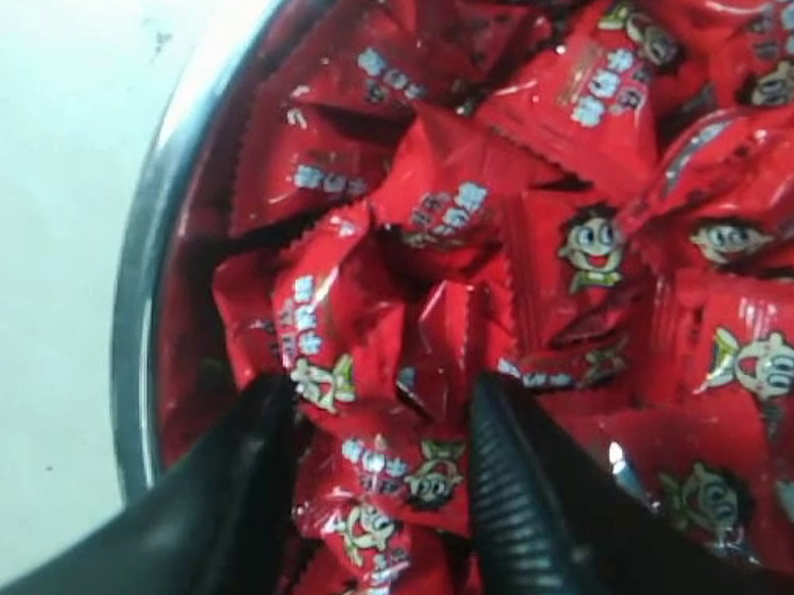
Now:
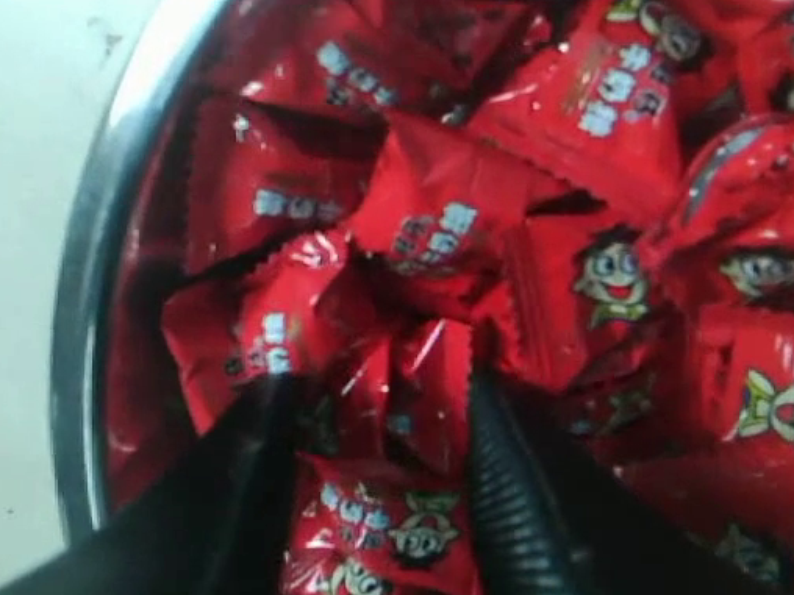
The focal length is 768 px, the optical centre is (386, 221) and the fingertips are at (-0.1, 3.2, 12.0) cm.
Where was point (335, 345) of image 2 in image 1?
[355, 304]
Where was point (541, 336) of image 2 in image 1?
[529, 299]
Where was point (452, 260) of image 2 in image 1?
[462, 233]
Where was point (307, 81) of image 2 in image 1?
[348, 83]
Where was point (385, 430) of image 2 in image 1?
[396, 382]
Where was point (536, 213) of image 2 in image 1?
[531, 189]
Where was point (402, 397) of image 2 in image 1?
[412, 353]
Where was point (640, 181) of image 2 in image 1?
[621, 166]
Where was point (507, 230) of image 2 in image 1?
[506, 203]
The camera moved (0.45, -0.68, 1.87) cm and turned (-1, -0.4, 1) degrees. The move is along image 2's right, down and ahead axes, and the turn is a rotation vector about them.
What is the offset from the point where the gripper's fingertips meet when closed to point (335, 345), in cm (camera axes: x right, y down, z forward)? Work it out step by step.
Same point in image 1: (355, 304)
Lens distortion: small
With the camera's turn undone = (355, 304) rotated by (1, 0.4, -1) degrees = (362, 291)
Parallax in y = 291 - 345 = -54 px
Pixels from centre = 291 - 221 = 70 px
Depth = (focal length * move down - pixels from centre * move ahead) / parallax = (768 * (-0.68) - 70 * 1.87) / (-54) = (-522.24 - 130.9) / (-54) = -653.14 / (-54) = 12.1 cm
Right of the camera = (x - centre x) * depth / focal length = (335 - 386) * 12.1 / 768 = -0.8 cm
Down from the camera = (y - centre y) * depth / focal length = (345 - 221) * 12.1 / 768 = 2.0 cm
From the fingertips = (right, down, depth) - fingertips = (-0.8, 2.0, 12.1) - (-0.1, 3.2, 12.0) = (-0.7, -1.2, 0.1) cm
Is that point where the fingertips would close? maybe
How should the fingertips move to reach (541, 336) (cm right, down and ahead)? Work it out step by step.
Same point in image 1: (529, 299)
Lens distortion: small
With the camera's turn undone = (529, 299) rotated by (1, 0.4, -1) degrees = (536, 283)
Parallax in y = 283 - 336 = -53 px
Pixels from centre = 283 - 221 = 62 px
Depth = (focal length * move down - pixels from centre * move ahead) / parallax = (768 * (-0.68) - 62 * 1.87) / (-53) = (-522.24 - 115.94) / (-53) = -638.18 / (-53) = 12.0 cm
Right of the camera = (x - centre x) * depth / focal length = (541 - 386) * 12.0 / 768 = 2.4 cm
Down from the camera = (y - centre y) * depth / focal length = (336 - 221) * 12.0 / 768 = 1.8 cm
From the fingertips = (right, down, depth) - fingertips = (2.4, 1.8, 12.0) - (-0.1, 3.2, 12.0) = (2.5, -1.4, 0.0) cm
Is that point where the fingertips would close? maybe
